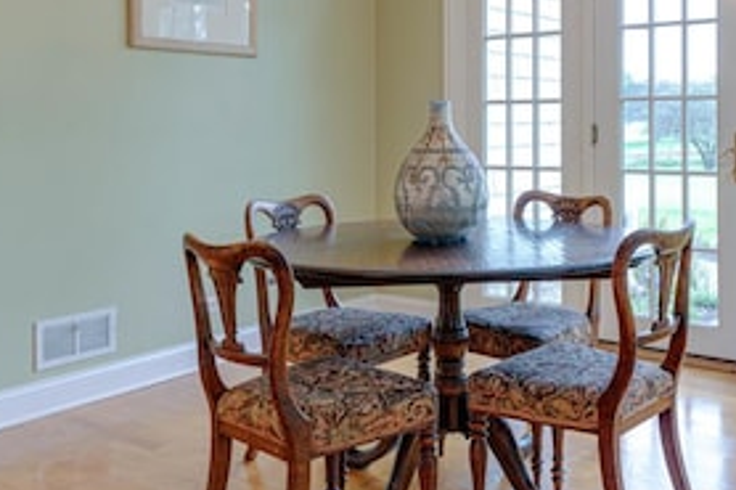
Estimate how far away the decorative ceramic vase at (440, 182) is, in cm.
252.0
